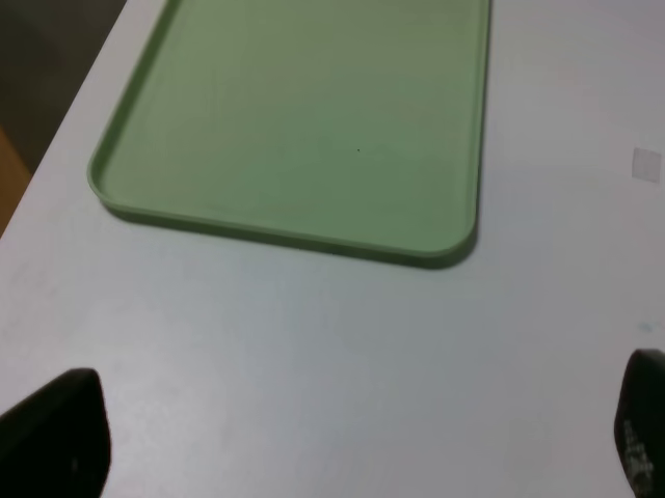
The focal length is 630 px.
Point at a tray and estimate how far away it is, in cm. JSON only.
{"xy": [312, 125], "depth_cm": 45.3}
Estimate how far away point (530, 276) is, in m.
0.393
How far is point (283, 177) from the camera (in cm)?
42.9
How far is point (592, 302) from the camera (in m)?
0.381
